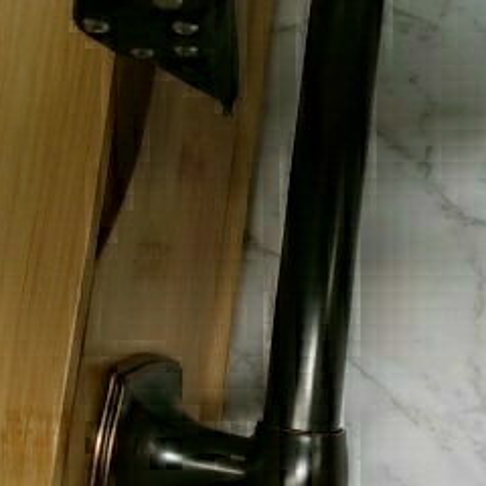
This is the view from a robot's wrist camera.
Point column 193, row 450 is 3.8 inches above the work surface.
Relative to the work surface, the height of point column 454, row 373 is 0.0 inches.
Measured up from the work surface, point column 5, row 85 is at 5.3 inches.
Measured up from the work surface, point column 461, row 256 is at 0.0 inches.
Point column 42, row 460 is 5.2 inches above the work surface.
